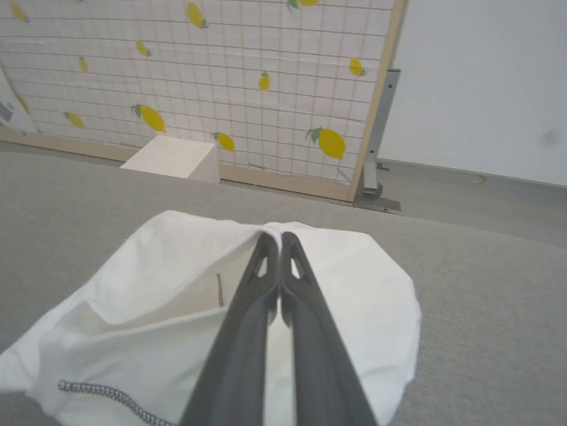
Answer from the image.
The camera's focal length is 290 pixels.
Comparing point column 78, row 277 and point column 254, row 80, the smaller distance from the camera belongs to point column 78, row 277.
Point column 314, row 22 is at a depth of 67 centimetres.
The Euclidean distance from point column 78, row 277 to point column 314, row 22 measures 70 centimetres.
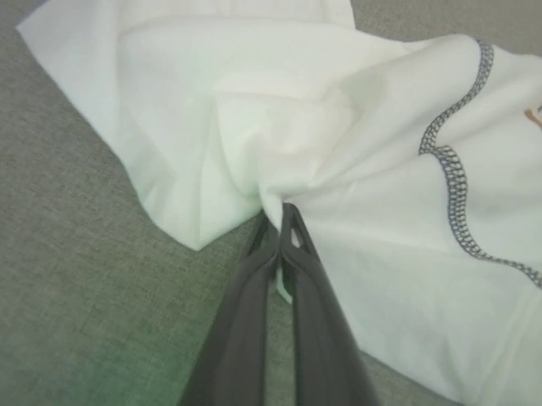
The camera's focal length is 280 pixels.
Comparing point column 101, row 373 and point column 298, row 94, the smaller distance from the camera belongs to point column 101, row 373.
Point column 84, row 168 is at a depth of 10 centimetres.
The Euclidean distance from point column 101, row 373 to point column 84, row 168 measures 7 centimetres.
